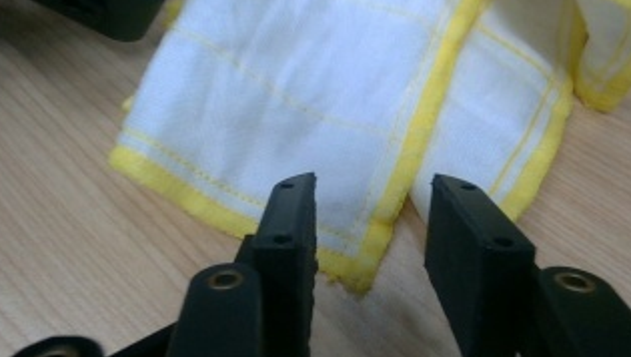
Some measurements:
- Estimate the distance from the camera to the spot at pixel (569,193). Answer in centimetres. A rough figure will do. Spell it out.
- fourteen centimetres
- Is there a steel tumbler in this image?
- no
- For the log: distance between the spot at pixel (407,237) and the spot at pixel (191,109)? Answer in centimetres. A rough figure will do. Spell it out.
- eight centimetres
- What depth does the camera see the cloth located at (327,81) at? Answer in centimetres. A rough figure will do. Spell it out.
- fifteen centimetres
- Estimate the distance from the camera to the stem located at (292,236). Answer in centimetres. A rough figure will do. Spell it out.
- stem not visible
